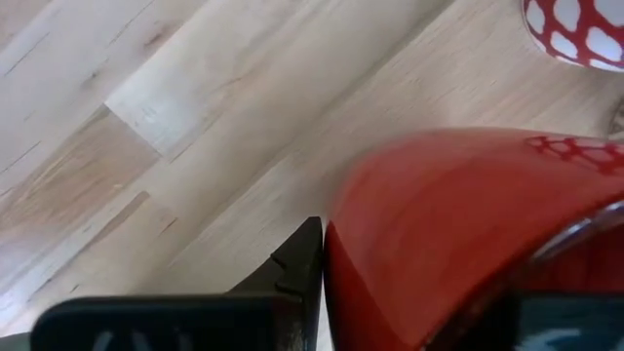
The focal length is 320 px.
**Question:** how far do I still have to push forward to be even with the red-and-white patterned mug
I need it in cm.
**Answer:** about 3.1 cm

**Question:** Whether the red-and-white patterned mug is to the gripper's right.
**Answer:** yes

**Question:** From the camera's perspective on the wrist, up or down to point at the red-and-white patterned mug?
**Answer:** up

